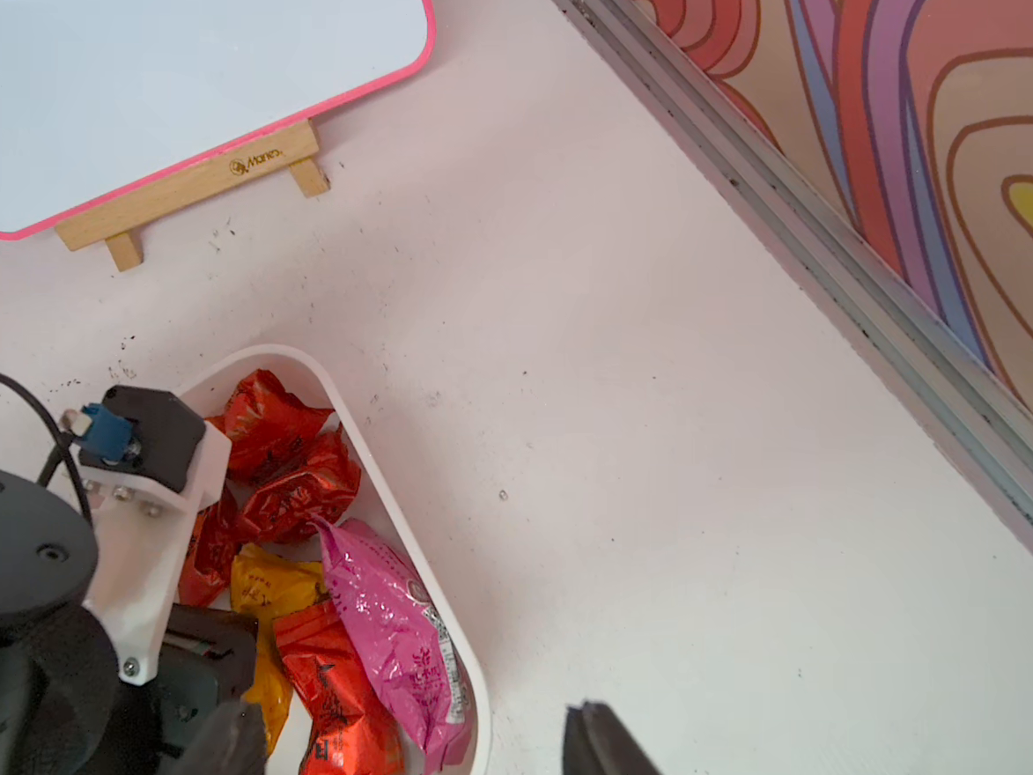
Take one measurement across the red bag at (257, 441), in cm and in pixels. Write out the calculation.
Real size ~ 5.9 cm
Edge pixels: (236, 477), (288, 393)
Size in the image = sqrt((288 - 236)**2 + (477 - 393)**2) = 99 px
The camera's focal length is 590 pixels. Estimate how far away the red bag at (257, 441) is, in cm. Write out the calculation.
Distance from the camera = focal length * real size / size in the image = 590 * 5.9 / 99 = 35.2 cm
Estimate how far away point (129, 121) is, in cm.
40.3
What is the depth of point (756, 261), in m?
0.370
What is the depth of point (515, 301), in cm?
39.4
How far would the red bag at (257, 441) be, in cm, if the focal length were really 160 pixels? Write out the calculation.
Distance from the camera = focal length * real size / size in the image = 160 * 5.9 / 99 = 9.5 cm
